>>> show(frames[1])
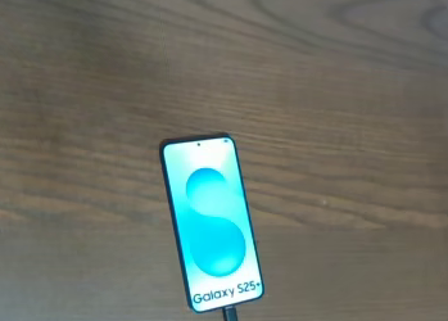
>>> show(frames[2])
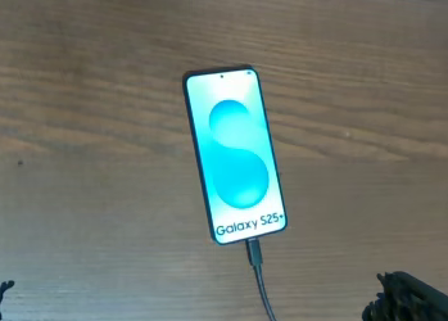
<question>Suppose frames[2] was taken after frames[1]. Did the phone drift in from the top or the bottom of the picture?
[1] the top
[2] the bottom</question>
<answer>2</answer>
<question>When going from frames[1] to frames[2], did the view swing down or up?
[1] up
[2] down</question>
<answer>2</answer>
